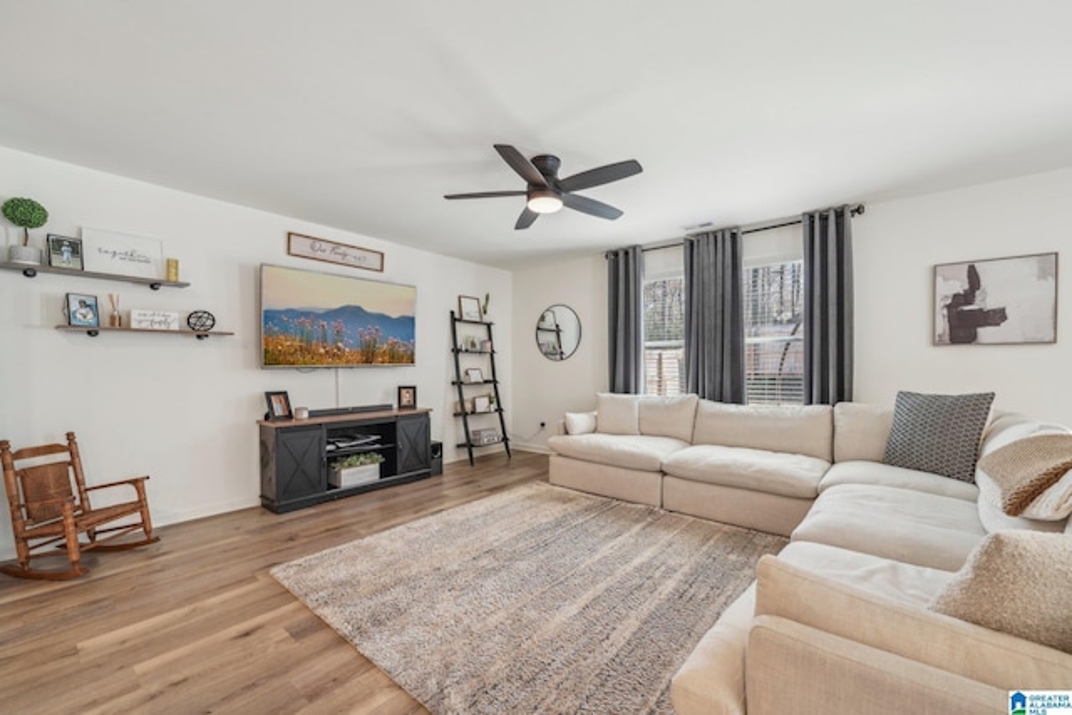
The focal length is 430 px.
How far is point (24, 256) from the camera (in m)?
2.559
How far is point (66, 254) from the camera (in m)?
2.754
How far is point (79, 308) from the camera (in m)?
2.820
